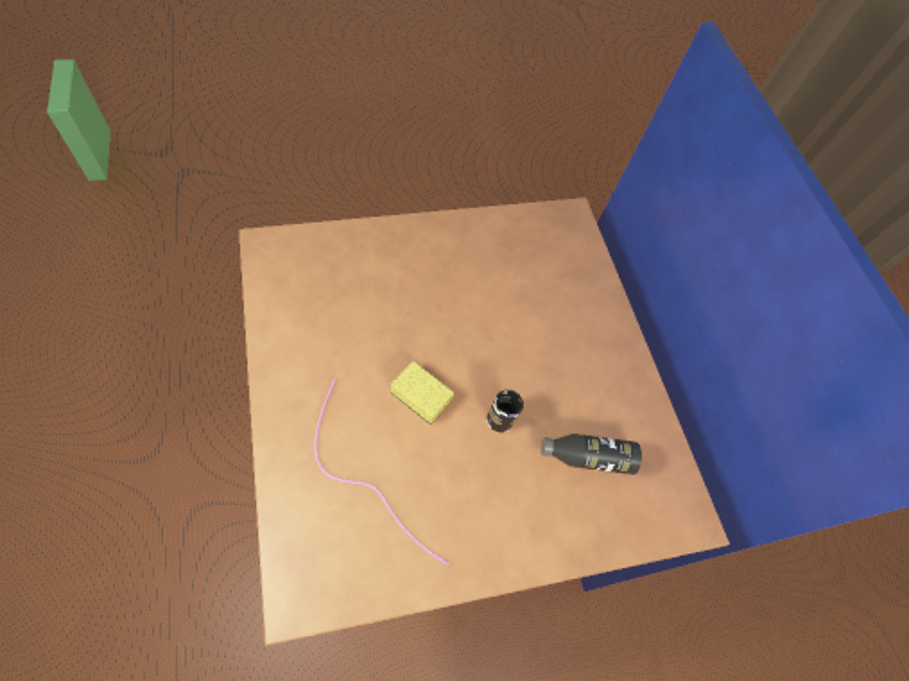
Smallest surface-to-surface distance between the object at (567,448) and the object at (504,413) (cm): 5
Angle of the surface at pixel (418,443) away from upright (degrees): 90
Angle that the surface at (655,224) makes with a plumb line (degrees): 0
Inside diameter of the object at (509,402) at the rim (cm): 4
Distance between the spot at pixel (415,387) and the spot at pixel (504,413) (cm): 16
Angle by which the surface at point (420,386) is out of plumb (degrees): 90
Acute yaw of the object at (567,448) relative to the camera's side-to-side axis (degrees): 5
